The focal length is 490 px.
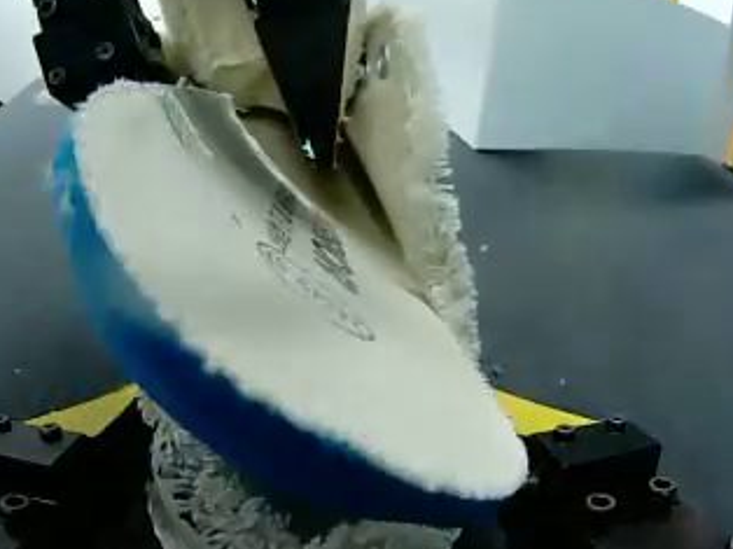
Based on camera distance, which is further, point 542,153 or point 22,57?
point 22,57

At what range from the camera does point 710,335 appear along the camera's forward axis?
0.19m

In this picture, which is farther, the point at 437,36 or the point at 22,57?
the point at 22,57

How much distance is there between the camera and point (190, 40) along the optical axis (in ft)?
0.33

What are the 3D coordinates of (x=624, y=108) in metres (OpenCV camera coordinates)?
(0.218, -0.129, 0.353)

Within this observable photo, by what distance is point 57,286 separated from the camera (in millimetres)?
165

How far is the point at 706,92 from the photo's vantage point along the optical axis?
14.74 inches

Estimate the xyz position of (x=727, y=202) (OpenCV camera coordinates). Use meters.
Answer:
(0.305, -0.049, 0.330)

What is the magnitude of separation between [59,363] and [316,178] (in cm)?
10.9

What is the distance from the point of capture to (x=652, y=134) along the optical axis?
1.254 feet

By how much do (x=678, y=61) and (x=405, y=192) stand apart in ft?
1.29

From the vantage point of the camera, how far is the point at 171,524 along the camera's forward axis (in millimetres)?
79

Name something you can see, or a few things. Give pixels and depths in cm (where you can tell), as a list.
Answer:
- raised insole [267, 302]
- shoe [267, 545]: 7.4 cm

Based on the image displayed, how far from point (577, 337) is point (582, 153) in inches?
9.15

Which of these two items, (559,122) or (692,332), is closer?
(692,332)

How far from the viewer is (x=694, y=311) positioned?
202mm

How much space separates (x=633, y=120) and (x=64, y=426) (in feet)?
1.43

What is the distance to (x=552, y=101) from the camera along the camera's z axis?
1.080 feet
